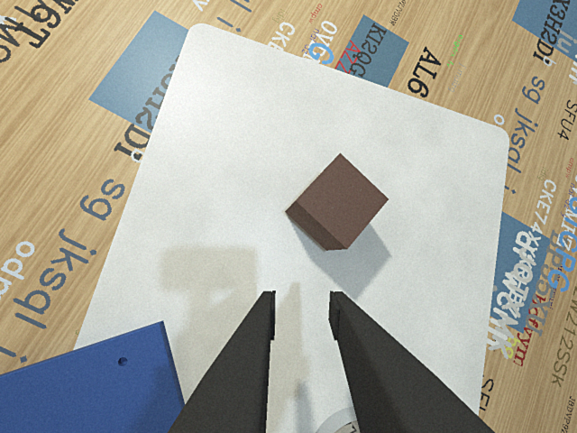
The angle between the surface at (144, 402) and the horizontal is 0 degrees.
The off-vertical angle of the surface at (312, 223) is 1 degree.
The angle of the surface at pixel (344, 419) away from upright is 0 degrees.
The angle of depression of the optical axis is 78 degrees.
